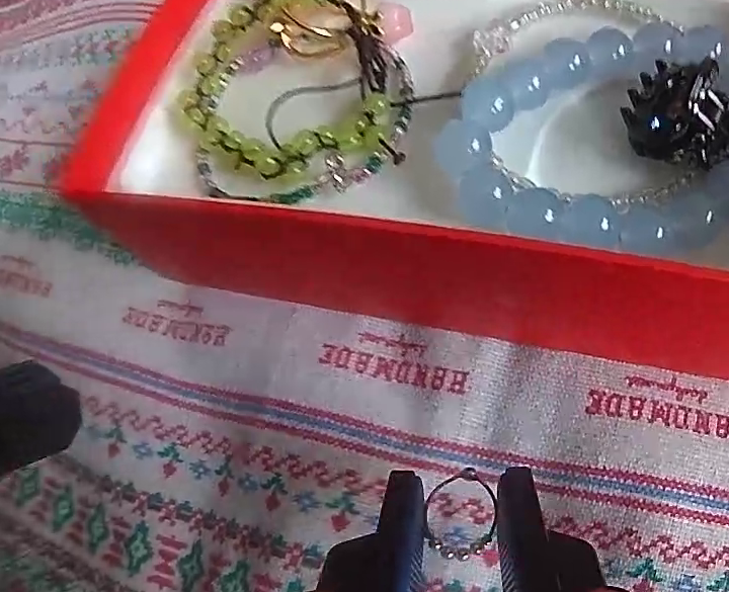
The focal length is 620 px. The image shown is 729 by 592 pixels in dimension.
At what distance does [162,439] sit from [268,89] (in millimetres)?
102

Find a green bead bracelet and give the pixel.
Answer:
[256,146]

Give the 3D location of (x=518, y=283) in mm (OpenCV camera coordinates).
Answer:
(29, -2, 114)

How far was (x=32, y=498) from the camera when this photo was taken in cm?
17.9

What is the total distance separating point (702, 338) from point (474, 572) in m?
0.075

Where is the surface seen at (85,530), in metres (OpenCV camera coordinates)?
(-0.088, 0.070, 0.170)

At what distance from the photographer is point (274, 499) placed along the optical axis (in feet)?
0.512

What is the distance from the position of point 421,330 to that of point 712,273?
8.4cm

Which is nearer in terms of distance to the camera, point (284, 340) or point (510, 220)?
point (510, 220)

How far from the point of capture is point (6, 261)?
8.07 inches

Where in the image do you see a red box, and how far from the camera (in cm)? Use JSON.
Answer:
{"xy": [489, 285], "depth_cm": 12.0}

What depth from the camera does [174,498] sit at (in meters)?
0.165

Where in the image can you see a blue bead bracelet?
[590, 217]

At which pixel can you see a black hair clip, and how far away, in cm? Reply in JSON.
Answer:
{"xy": [681, 115], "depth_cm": 11.2}

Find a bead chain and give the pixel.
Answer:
(460, 518)

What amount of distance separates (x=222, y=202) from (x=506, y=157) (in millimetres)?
61

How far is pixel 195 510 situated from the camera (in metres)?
0.162

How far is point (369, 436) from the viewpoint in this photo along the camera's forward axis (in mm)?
155

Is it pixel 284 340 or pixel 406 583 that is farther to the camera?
pixel 284 340

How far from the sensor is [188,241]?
0.494 feet

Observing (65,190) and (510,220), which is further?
(65,190)

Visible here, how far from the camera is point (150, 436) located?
17.4cm
